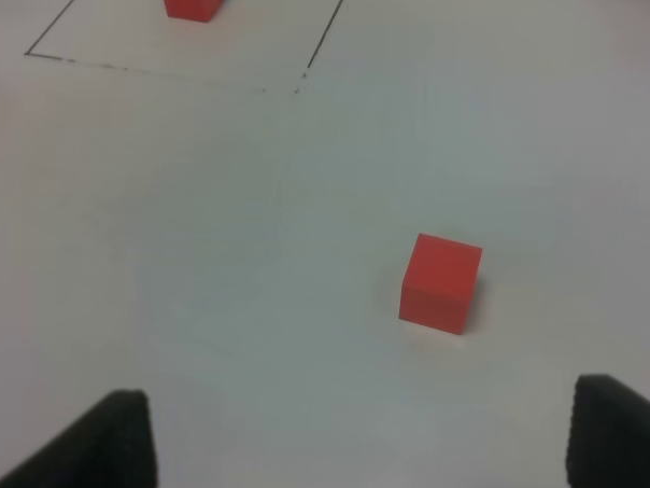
Q1. Does the camera see the spot at (17, 277) at a greater distance than the spot at (300, 27)?
A1. No

Q2. the depth at the spot at (387, 220), in mm? Roughly is fine.
A2. 447 mm

Q3. what depth is the spot at (347, 275) at
[mm] Roughly is fine.
A3. 418 mm

